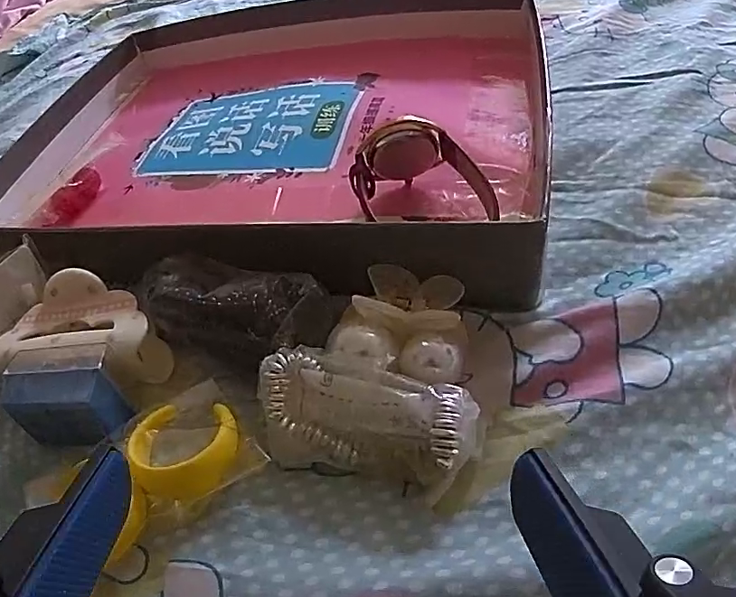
Who's closer to the camera, the dark shallow box located at <236, 250> or the blue box located at <60, 399>?
[a] the blue box
[b] the dark shallow box
-> a
Who's closer to the camera, the silver packaged clip located at <372, 417> or point <426, 583>?
[a] the silver packaged clip located at <372, 417>
[b] point <426, 583>
-> b
Who's closer to the camera, the watch located at <417, 164> or point <689, 384>?
[a] point <689, 384>
[b] the watch located at <417, 164>
-> a
Who's closer to the camera, point <183, 139> or point <530, 424>?
[a] point <183, 139>
[b] point <530, 424>
-> b
Is the dark packet located at <236, 300> out past 30 centimeters from the camera?
[a] Yes
[b] No
-> b
Tell me if point <646, 326> is beyond 7.4 centimeters from the camera.
[a] Yes
[b] No
-> a
What's the depth to point <509, 306>?
[a] 19 centimeters
[b] 10 centimeters
[c] 5 centimeters
-> a
In this picture, how far from the camera is point <662, 342>?
[a] 3 centimeters
[b] 17 centimeters
[c] 5 centimeters
[d] 10 centimeters
-> b
